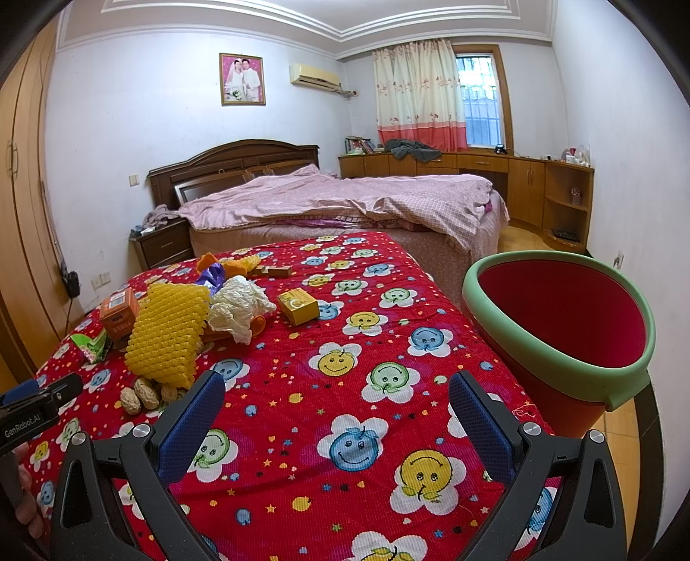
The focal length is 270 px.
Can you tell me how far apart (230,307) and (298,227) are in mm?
965

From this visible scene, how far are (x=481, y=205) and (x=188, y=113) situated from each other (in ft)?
7.94

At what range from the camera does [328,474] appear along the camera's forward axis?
4.43 inches

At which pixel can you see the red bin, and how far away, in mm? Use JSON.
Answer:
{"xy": [560, 319], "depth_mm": 292}

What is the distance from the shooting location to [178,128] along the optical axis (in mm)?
1667

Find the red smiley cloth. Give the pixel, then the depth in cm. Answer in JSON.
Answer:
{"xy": [345, 388], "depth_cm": 16.5}

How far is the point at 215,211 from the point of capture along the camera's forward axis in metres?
1.66

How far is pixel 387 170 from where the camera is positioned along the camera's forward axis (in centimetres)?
311.2

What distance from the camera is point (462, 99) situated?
7.829ft

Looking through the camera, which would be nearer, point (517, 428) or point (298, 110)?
point (517, 428)

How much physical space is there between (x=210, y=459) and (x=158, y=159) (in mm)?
2401

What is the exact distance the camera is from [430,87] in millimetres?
2476

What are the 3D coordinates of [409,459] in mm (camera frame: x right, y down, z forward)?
(36, 83, 114)

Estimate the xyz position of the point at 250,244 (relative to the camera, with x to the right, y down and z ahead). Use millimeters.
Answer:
(-458, -262, 1310)

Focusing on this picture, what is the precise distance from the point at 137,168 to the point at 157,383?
225.6 centimetres

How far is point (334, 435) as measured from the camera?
0.13m

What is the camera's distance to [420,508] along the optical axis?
89mm

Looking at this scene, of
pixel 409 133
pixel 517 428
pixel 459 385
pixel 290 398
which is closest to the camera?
pixel 517 428

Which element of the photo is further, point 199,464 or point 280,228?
point 280,228
